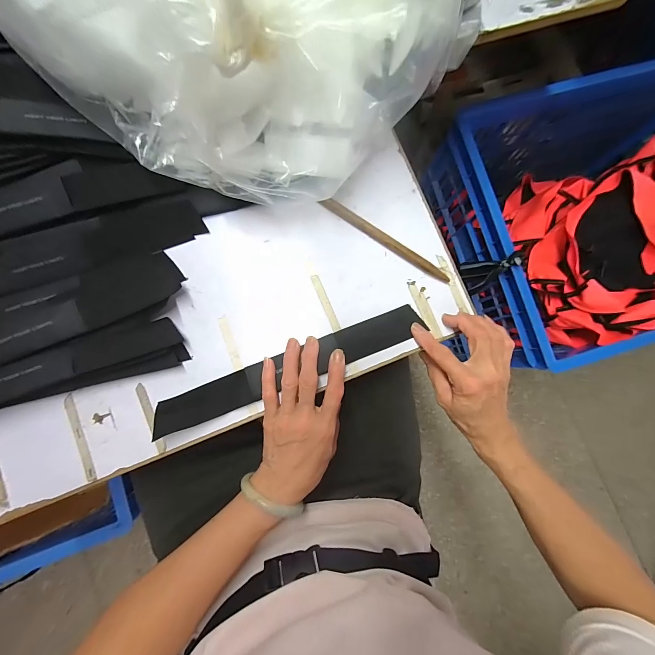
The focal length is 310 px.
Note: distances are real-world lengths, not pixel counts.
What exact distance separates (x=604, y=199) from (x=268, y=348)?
0.752 meters

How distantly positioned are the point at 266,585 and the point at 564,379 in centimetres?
124.1

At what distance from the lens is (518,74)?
1.169 m

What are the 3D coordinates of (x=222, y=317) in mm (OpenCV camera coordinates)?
(-118, -11, 356)

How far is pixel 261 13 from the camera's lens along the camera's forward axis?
0.778 ft

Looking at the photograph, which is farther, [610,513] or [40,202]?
[610,513]

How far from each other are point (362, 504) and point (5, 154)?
0.530 metres

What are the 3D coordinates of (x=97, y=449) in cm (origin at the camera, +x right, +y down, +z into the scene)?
(-24.0, 12.7, 32.7)

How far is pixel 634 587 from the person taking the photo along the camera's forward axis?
26.7 cm

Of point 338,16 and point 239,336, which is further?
point 239,336

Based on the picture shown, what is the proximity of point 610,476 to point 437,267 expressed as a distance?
125.2cm

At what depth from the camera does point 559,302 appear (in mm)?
690

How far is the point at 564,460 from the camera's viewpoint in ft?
3.658

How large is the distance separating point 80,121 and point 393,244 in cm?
34.9

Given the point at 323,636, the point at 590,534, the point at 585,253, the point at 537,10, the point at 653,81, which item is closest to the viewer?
the point at 323,636

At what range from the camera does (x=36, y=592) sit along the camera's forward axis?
0.980 metres

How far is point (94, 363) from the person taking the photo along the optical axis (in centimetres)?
31.0

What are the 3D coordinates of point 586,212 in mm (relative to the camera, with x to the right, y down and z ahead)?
(552, -244, 670)

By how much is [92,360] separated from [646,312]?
3.195 ft

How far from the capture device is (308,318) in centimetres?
36.4

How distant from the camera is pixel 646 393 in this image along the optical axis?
45.35 inches

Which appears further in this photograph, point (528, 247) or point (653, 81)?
point (653, 81)

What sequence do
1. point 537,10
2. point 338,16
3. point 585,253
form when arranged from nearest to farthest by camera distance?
point 338,16 → point 537,10 → point 585,253
